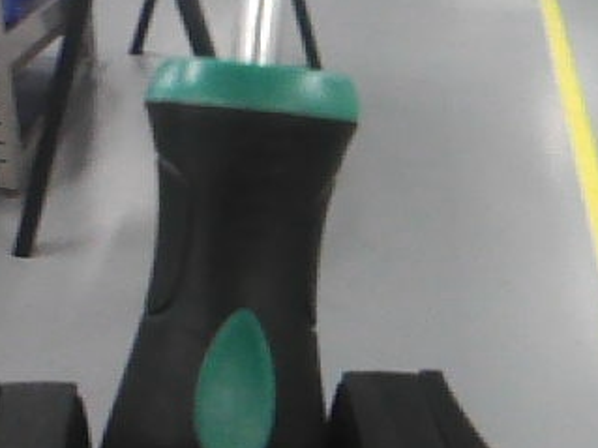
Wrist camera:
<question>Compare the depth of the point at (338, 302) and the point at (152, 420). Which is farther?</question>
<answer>The point at (338, 302) is the farther one.</answer>
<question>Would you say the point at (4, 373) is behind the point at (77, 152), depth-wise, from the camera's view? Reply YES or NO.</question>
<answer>NO</answer>
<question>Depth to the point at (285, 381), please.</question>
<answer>Close to 0.11 m.</answer>
